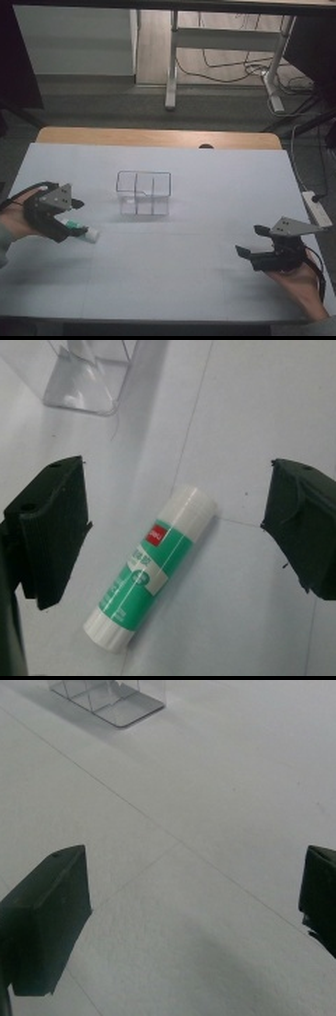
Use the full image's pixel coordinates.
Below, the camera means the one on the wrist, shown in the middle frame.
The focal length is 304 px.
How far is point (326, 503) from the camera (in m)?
0.081
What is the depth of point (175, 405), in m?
0.207
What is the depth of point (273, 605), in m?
0.165
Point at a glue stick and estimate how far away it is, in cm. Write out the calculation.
Location: (150, 569)
Edges: (98, 645), (203, 491)
Apparent size = sqrt((203 - 98)**2 + (645 - 491)**2) = 186 px
Real size ~ 9.7 cm
Depth = focal length * real size / apparent size = 304 * 9.7 / 186 = 15.9 cm
